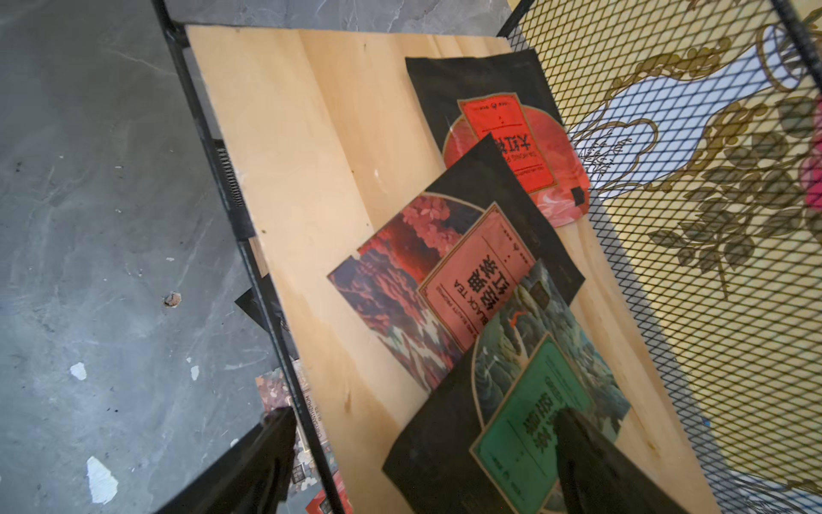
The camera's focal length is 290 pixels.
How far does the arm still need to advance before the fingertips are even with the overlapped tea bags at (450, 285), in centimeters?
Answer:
2.7 cm ahead.
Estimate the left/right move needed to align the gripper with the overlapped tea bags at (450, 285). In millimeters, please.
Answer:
Roughly 10 mm right.
